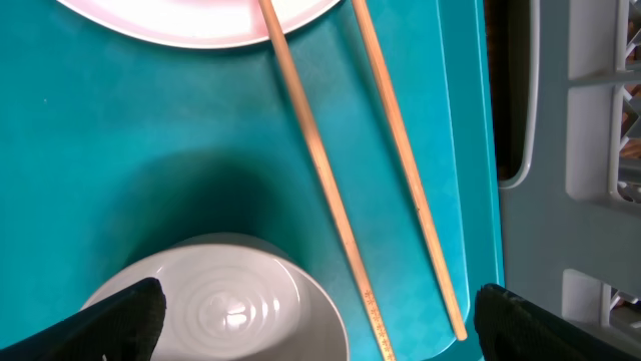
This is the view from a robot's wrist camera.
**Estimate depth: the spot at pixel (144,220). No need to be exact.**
~17 cm

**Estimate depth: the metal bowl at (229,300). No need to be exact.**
~17 cm

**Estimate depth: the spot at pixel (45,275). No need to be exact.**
~17 cm

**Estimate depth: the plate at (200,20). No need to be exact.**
~14 cm

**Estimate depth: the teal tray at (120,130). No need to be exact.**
~16 cm

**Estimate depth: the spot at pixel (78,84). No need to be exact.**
~15 cm

